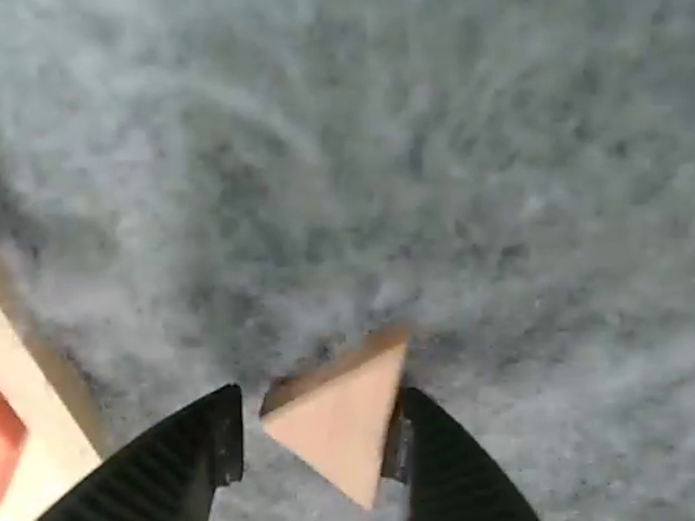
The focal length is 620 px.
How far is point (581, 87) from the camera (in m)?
0.09
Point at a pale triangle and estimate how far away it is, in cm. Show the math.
Location: (342, 422)
Opposite edges: (267, 393), (389, 419)
Apparent size = sqrt((389 - 267)**2 + (419 - 393)**2) = 125 px
Actual size ~ 2.4 cm
Depth = focal length * actual size / apparent size = 620 * 2.4 / 125 = 11.9 cm
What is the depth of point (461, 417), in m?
0.13
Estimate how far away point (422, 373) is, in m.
0.12
